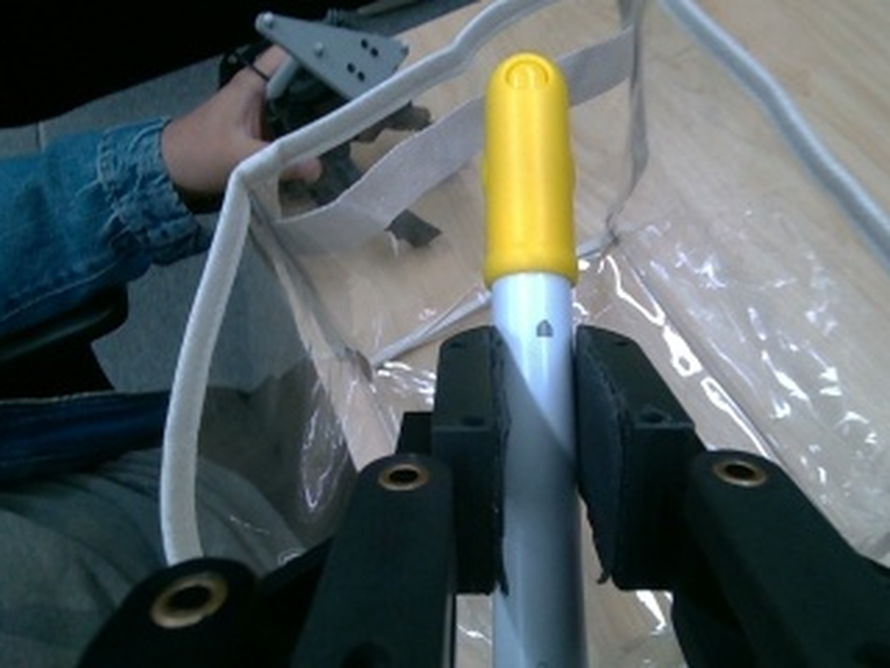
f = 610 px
Prompt: More than 40 mm wide: is that true of the yellow cap?
Response: No

Prompt: I want to know how far the yellow cap is from the camera. A rough figure will do.
Response: 128 mm

